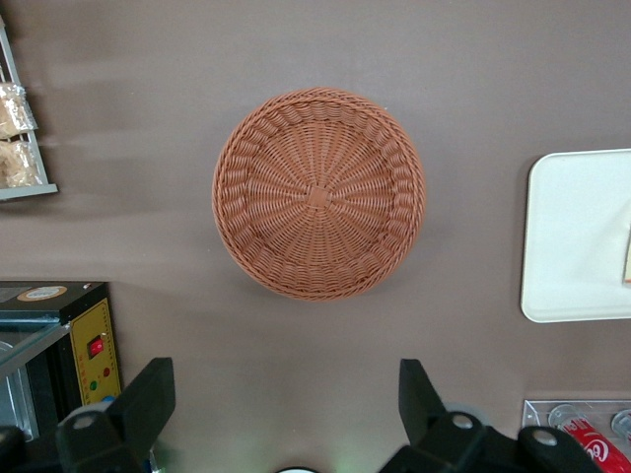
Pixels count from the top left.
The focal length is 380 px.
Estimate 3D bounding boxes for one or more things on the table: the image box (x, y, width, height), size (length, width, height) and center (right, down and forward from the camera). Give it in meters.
1. round woven basket: [213, 88, 212, 213]; [0.283, 0.283, 0.060]; [0.004, -0.054, 0.552] m

